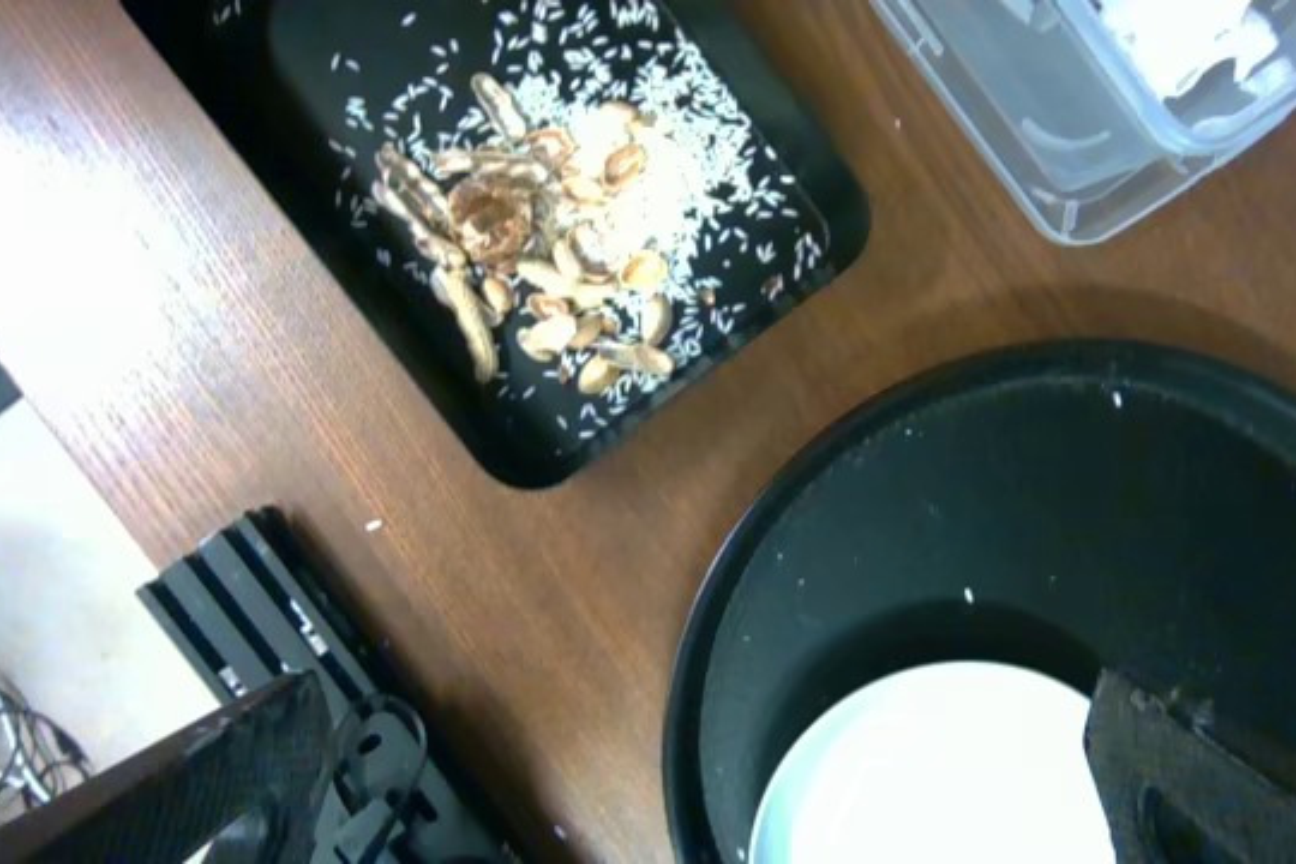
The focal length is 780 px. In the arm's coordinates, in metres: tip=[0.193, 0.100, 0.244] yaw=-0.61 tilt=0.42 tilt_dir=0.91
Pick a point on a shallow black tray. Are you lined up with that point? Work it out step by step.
Shallow black tray: pixel (253, 51)
Spot straight below the gripper: (703, 490)
Gap right in the picture ~ -0.199 m
Gap up in the picture ~ 0.193 m
Picture right, in the arm's axes = (cos(yaw), sin(yaw)) = (cos(-0.61), sin(-0.61)) = (0.820, -0.573)
Picture up, in the arm's axes = (-sin(yaw), cos(yaw)) = (0.573, 0.820)
Move = gap right * picture right + gap up * picture up = -0.199 * (0.820, -0.573) + 0.193 * (0.573, 0.820) = (-0.053, 0.272) m
Target = tip + move = (0.193, 0.100) + (-0.053, 0.272) = (0.140, 0.372) m
Distance to move = sqrt((-0.053)**2 + 0.272**2) = 0.277 m
Lined up (within 0.02 m)? 0.277 >= 0.02, so no
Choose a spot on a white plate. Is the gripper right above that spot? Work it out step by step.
White plate: pixel (937, 771)
Spot straight below the gripper: (703, 490)
Gap right in the picture ~ 0.109 m
Gap up in the picture ~ -0.129 m
Picture right, in the arm's axes = (cos(yaw), sin(yaw)) = (cos(-0.61), sin(-0.61)) = (0.820, -0.573)
Picture up, in the arm's axes = (-sin(yaw), cos(yaw)) = (0.573, 0.820)
Move = gap right * picture right + gap up * picture up = 0.109 * (0.820, -0.573) + (-0.129) * (0.573, 0.820) = (0.015, -0.168) m
Target = tip + move = (0.193, 0.100) + (0.015, -0.168) = (0.208, -0.068) m
Distance to move = sqrt(0.015**2 + (-0.168)**2) = 0.169 m
Lined up (within 0.02 m)? 0.169 >= 0.02, so no
